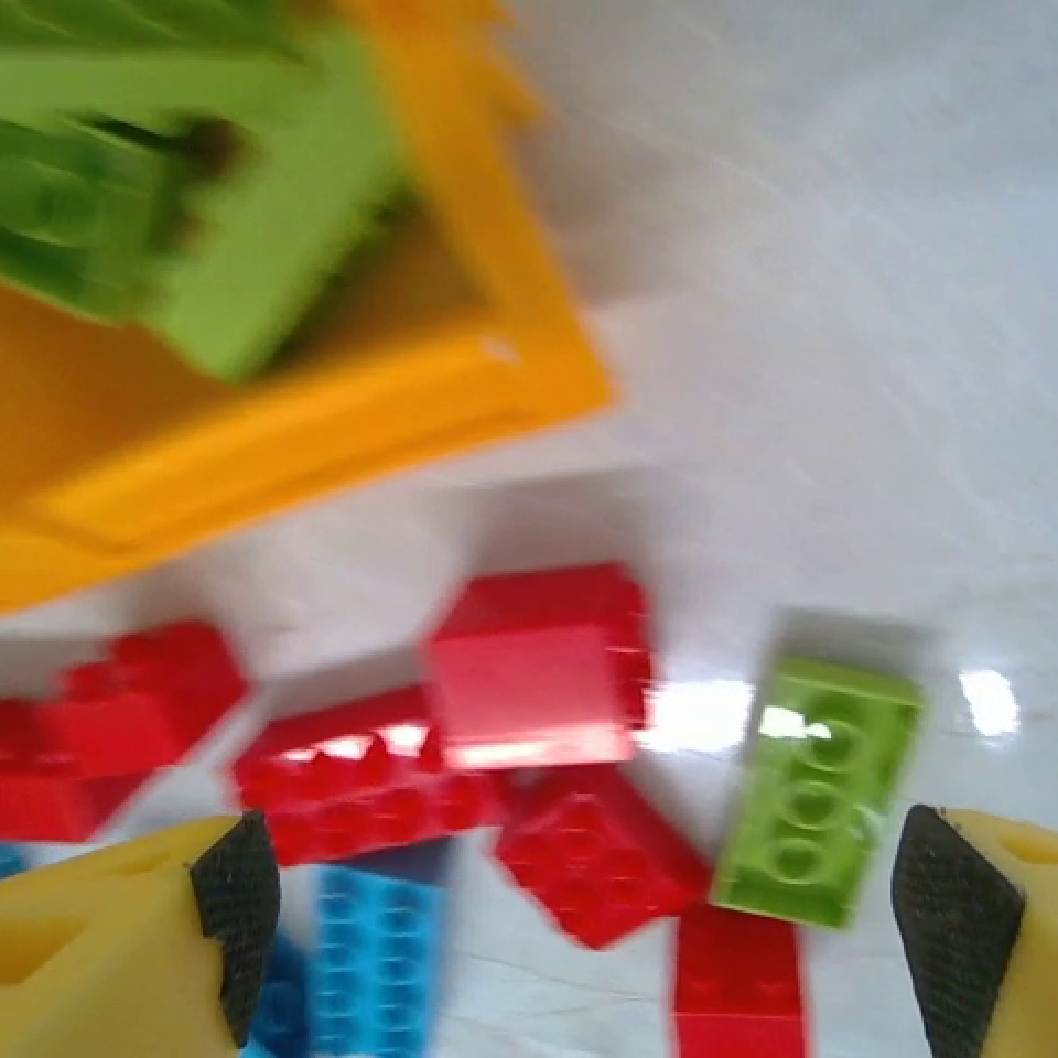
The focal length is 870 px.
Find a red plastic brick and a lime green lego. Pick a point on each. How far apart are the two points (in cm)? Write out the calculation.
Red plastic brick: pixel (587, 847), depth ≈ 19.9 cm
Lime green lego: pixel (832, 739), depth ≈ 19.0 cm
Gap in the image plane ≈ 6.0 cm
Depth gap = 19.9 - 19.0 = 0.9 cm
Total distance = sqrt(gap in the image plane^2 + depth gap^2) = sqrt(6.0^2 + 0.9^2) = 6.1 cm
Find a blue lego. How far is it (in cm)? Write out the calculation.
Pixel: (382, 902)
Edge pixels: (319, 943), (440, 952)
Size in pixels = sqrt((440 - 319)^2 + (952 - 943)^2) = 121 px
Physical size ≈ 3.1 cm
Distance from the camera = focal length * physical size / size in pixels = 870 * 3.1 / 121 = 22.3 cm
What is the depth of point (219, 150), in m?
0.153
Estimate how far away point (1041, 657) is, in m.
0.186
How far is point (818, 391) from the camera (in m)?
0.174
